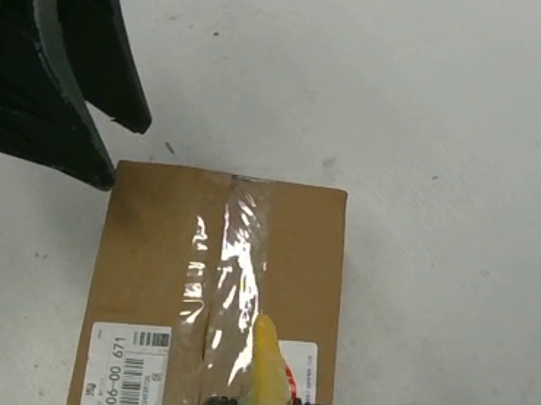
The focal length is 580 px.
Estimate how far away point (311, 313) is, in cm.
32.2
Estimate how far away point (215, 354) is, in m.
0.317
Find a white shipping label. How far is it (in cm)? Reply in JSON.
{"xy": [127, 356], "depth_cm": 31.9}
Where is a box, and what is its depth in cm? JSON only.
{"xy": [204, 251], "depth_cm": 33.5}
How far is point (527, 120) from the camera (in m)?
0.454
